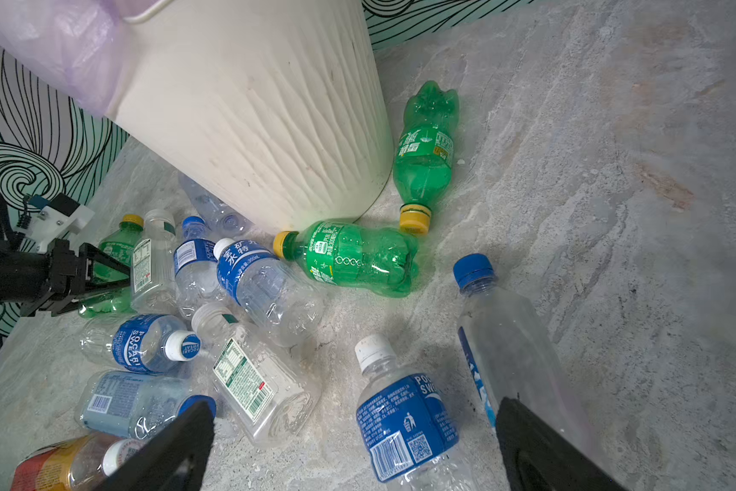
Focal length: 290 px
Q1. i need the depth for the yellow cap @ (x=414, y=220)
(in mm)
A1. 278 millimeters.

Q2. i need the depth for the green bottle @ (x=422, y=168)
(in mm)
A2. 286 millimeters.

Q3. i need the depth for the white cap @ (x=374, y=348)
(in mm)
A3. 234 millimeters.

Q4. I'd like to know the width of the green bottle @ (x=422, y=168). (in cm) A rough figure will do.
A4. 6 centimeters wide.

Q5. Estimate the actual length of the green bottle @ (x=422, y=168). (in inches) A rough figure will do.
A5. I'd guess 7 inches.

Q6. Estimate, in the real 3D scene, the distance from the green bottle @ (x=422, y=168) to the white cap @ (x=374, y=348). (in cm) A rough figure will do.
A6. My estimate is 17 centimeters.

